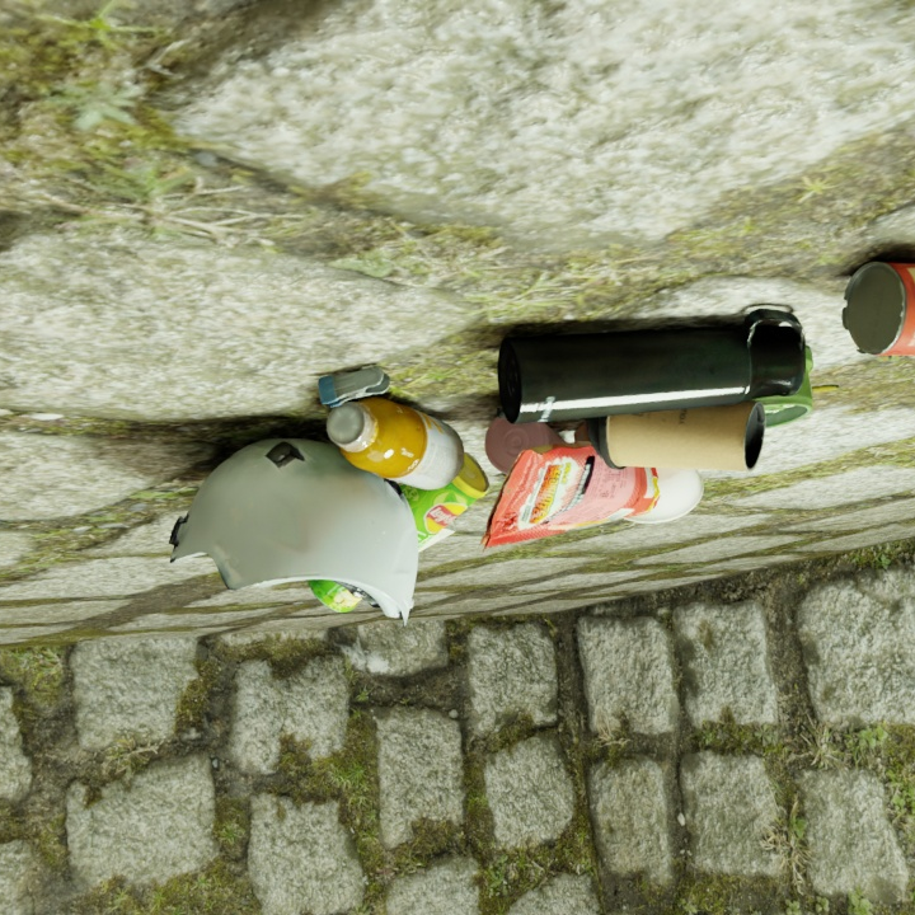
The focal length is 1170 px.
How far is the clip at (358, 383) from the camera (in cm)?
93.6
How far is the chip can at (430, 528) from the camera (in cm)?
124.0
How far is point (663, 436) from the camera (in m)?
0.964
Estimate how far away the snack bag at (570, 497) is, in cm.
114.2
